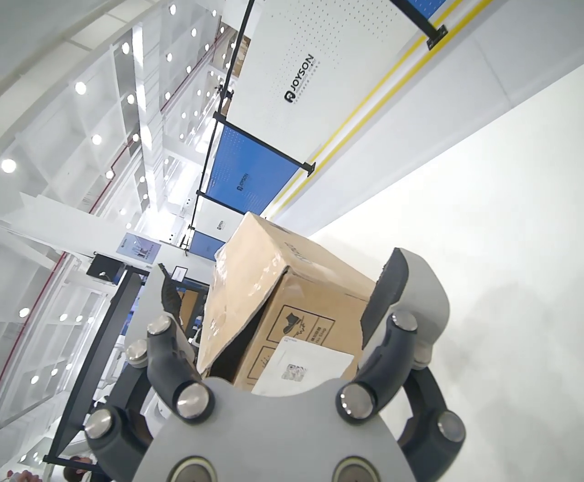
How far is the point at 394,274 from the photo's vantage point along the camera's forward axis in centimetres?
9.1

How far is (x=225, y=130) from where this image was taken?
1.77 metres

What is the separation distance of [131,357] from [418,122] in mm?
1570

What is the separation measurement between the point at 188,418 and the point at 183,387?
10 mm

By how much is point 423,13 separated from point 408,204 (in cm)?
180.7

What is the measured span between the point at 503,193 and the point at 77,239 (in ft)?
12.75

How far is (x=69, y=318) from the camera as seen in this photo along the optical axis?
4.00 m

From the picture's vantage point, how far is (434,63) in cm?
128.0

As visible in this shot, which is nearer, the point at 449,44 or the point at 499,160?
the point at 499,160

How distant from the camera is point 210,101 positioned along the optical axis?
5597 millimetres

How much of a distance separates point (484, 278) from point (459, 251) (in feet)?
0.12

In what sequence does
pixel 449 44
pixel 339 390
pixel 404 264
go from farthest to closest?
1. pixel 449 44
2. pixel 404 264
3. pixel 339 390

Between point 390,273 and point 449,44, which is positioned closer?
point 390,273

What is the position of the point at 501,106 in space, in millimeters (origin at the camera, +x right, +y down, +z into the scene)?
(848, -532, 788)

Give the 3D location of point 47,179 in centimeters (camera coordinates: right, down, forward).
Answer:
(-379.4, -97.0, 322.5)

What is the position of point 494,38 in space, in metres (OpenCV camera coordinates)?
(0.999, -0.978, 0.907)

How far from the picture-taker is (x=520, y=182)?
0.585 feet

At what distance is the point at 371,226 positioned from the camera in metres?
0.34

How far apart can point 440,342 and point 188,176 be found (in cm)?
623.8

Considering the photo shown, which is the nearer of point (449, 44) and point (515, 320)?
point (515, 320)

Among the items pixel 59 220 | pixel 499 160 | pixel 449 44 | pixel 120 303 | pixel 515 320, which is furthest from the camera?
pixel 59 220

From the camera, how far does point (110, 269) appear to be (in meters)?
2.75

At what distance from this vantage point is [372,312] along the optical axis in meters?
0.09
